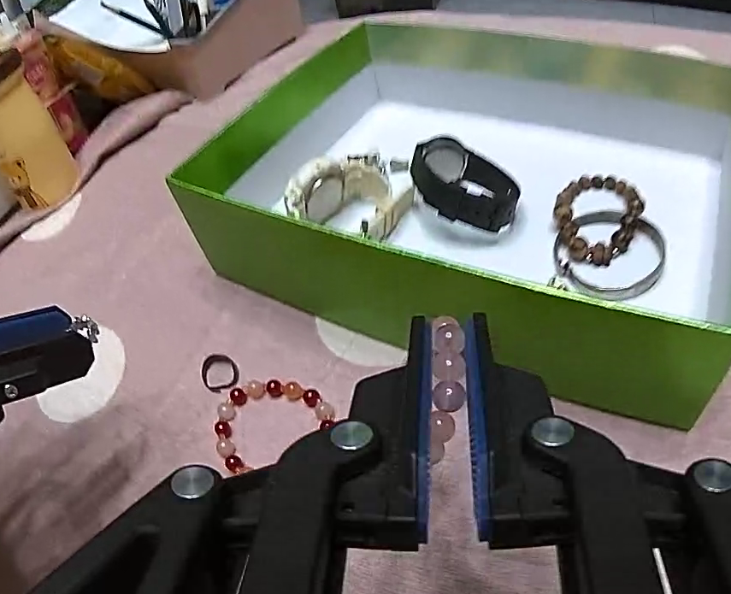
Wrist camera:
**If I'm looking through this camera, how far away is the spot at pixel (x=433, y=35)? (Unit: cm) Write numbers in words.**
Thirty-three centimetres.

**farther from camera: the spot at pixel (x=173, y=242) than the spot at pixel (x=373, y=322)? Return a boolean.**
True

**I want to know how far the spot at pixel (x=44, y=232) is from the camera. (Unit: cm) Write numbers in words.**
Thirty-nine centimetres.

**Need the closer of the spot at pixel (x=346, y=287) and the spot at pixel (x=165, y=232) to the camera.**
The spot at pixel (x=346, y=287).

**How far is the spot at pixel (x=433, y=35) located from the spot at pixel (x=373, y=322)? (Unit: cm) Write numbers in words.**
Twenty-two centimetres.

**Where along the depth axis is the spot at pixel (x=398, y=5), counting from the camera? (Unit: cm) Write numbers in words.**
One hundred sixty-one centimetres.

